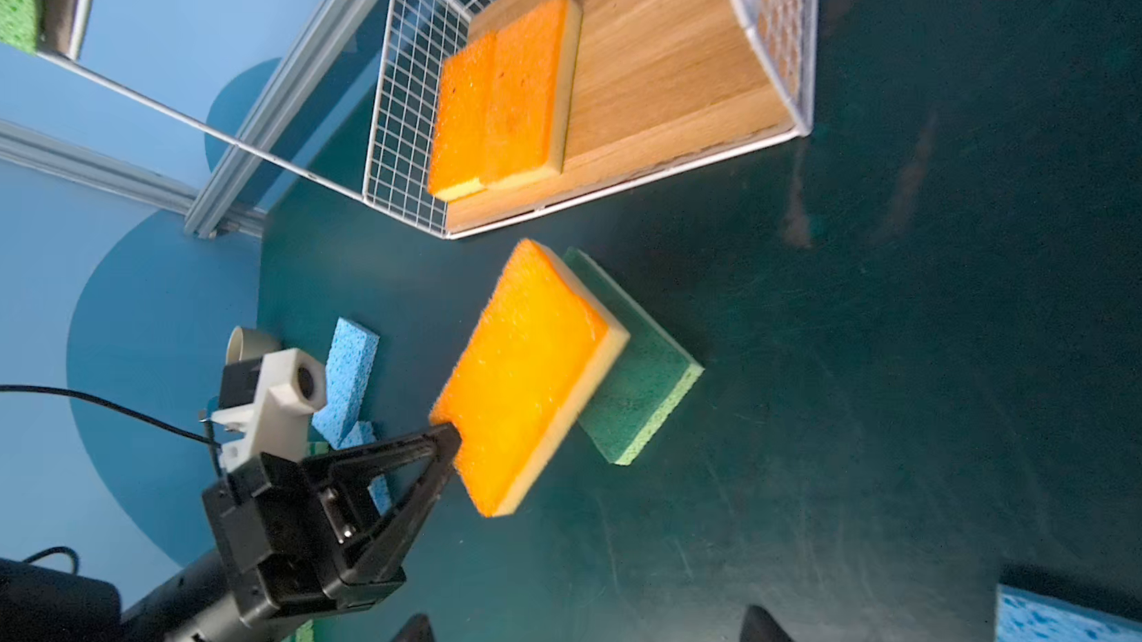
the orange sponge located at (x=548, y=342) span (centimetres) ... 11.5
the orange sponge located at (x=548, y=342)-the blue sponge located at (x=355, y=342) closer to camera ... orange sponge
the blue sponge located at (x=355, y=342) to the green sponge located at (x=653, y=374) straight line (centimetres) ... 36.8
